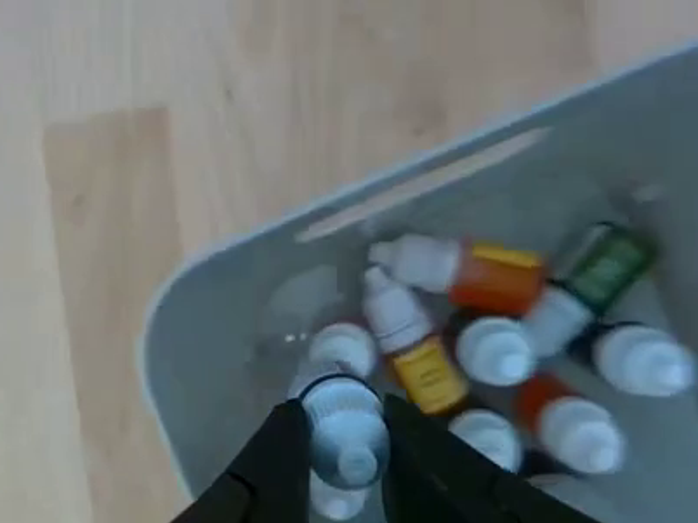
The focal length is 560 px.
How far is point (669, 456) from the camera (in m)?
0.16
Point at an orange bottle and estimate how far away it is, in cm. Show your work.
Pixel: (492, 277)
Edges: (371, 255), (543, 288)
Size in the image = √((543 - 371)² + (288 - 255)²) = 175 px
Physical size ≈ 4.7 cm
Distance = focal length × physical size / size in the image = 560 × 4.7 / 175 = 15.0 cm
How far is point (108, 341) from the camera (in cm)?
20.8
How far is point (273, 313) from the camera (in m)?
0.16
